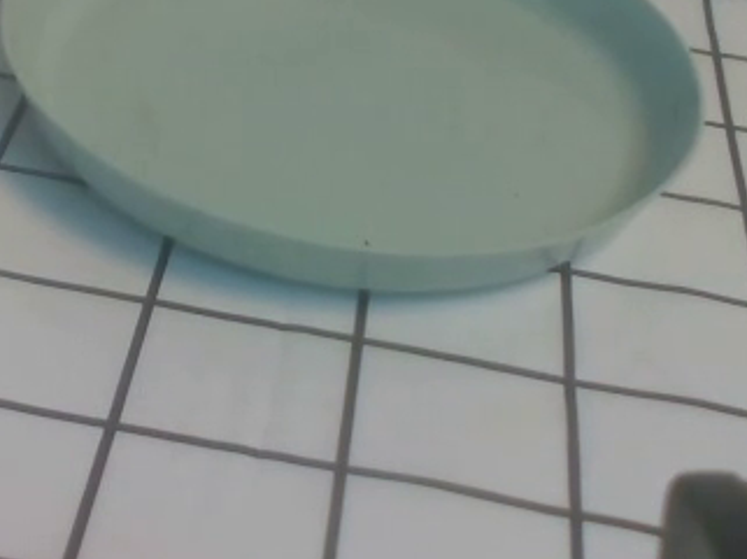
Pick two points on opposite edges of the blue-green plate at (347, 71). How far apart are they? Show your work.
Actual size ≈ 18.8 cm
Edges: (1, 26), (696, 142)
Size in pixels = sqrt((696 - 1)^2 + (142 - 26)^2) = 705 px
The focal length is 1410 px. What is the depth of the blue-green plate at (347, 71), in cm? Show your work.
Distance = focal length * actual size / size in pixels = 1410 * 18.8 / 705 = 37.6 cm
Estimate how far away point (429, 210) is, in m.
0.367
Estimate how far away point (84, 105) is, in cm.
38.6
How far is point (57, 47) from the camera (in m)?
0.399
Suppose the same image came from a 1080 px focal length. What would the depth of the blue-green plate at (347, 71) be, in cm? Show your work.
Distance = focal length * actual size / size in pixels = 1080 * 18.8 / 705 = 28.8 cm
